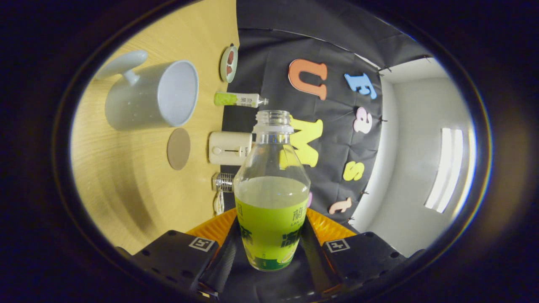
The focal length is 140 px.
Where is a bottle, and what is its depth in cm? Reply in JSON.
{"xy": [272, 182], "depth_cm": 8.6}
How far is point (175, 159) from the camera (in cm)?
26.1
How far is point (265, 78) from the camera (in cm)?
66.8
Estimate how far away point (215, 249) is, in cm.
5.7
